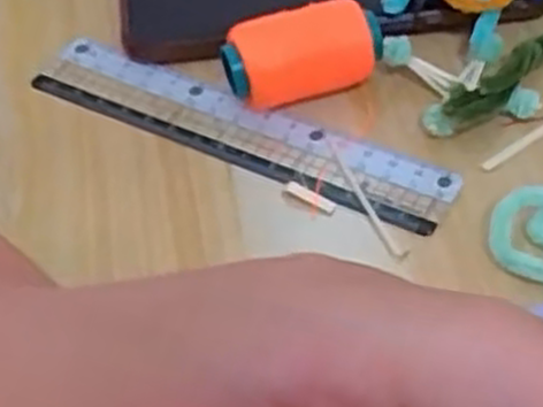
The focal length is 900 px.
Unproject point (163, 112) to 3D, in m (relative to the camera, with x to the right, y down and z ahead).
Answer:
(-0.037, -0.032, 0.338)

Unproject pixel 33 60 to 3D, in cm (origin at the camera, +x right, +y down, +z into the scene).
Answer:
(-8.5, -5.2, 36.4)

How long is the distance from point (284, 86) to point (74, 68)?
0.09 metres

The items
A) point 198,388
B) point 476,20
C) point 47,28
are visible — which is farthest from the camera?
point 47,28

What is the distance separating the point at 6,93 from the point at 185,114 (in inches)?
2.66

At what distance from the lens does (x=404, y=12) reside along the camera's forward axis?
0.35 meters

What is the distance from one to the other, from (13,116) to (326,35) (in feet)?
0.38

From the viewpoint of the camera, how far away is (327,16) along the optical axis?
1.071 ft

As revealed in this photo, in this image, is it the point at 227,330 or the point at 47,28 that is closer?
the point at 227,330

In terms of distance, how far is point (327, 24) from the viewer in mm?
325

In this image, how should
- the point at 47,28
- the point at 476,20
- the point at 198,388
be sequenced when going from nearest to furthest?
the point at 198,388
the point at 476,20
the point at 47,28

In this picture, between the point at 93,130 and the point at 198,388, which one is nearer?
the point at 198,388

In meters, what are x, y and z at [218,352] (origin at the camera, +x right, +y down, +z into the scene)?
(-0.007, 0.020, 0.123)

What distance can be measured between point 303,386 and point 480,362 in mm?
24

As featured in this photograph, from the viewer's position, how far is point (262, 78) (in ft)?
1.05

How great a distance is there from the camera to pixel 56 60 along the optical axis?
0.36 m

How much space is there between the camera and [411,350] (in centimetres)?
11.5

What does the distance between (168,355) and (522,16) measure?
0.27m

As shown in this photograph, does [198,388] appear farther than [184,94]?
No

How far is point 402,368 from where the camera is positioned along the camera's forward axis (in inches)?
4.52

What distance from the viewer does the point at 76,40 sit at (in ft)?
1.20

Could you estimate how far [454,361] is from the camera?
0.369ft
